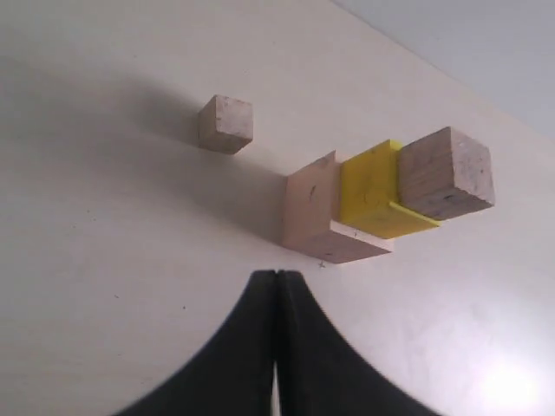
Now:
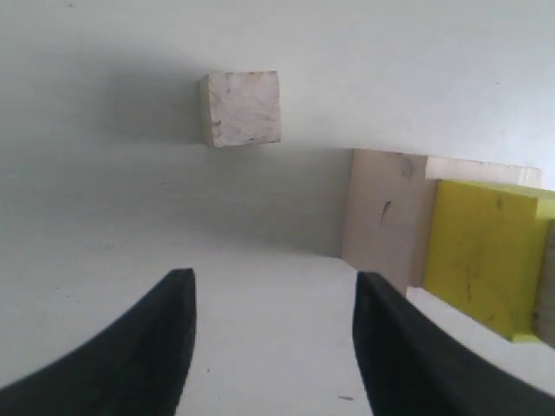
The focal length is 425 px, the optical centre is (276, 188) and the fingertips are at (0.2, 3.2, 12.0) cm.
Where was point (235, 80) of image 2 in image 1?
[230, 101]
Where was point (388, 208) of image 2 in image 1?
[314, 190]
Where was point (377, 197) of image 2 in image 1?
[306, 189]
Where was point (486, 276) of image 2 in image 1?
[372, 187]
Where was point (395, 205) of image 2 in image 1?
[318, 186]
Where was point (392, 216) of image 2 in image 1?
[316, 192]
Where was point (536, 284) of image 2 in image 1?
[396, 178]
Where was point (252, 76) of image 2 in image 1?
[239, 102]
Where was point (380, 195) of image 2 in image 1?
[307, 187]
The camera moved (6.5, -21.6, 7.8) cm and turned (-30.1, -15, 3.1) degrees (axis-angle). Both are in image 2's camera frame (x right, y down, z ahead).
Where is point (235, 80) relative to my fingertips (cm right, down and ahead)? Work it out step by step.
In image 1: (230, 101)
Lens distortion: small
Without the rotation = (230, 101) rotated by (30.1, 15, -3.1) degrees = (334, -192)
Disparity in y = -192 - 80 = -272 px
Pixels from centre = -192 - 188 = -380 px
Depth = (focal length * move down - pixels from centre * move ahead) / disparity = (425 * (-21.6) - (-380) * 7.8) / (-272) = (-9180 - (-2964)) / (-272) = -6216 / (-272) = 22.9 cm
Right of the camera = (x - centre x) * depth / focal length = (235 - 276) * 22.9 / 425 = -2.2 cm
Down from the camera = (y - centre y) * depth / focal length = (80 - 188) * 22.9 / 425 = -5.8 cm
From the fingertips = (right, down, depth) - fingertips = (-2.2, -5.8, 22.9) - (0.2, 3.2, 12.0) = (-2.4, -9.0, 10.9) cm
Between the fingers? no
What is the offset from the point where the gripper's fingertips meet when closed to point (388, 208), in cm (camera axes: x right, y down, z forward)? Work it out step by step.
In image 1: (314, 190)
Lens distortion: small
Without the rotation = (314, 190) rotated by (30.1, 15, -3.1) degrees = (444, -72)
Disparity in y = -72 - 208 = -280 px
Pixels from centre = -72 - 188 = -260 px
Depth = (focal length * move down - pixels from centre * move ahead) / disparity = (425 * (-21.6) - (-260) * 7.8) / (-280) = (-9180 - (-2028)) / (-280) = -7152 / (-280) = 25.5 cm
Right of the camera = (x - centre x) * depth / focal length = (388 - 276) * 25.5 / 425 = 6.7 cm
Down from the camera = (y - centre y) * depth / focal length = (208 - 188) * 25.5 / 425 = 1.2 cm
From the fingertips = (right, down, depth) - fingertips = (6.7, 1.2, 25.5) - (0.2, 3.2, 12.0) = (6.5, -2.0, 13.5) cm
Between the fingers? no
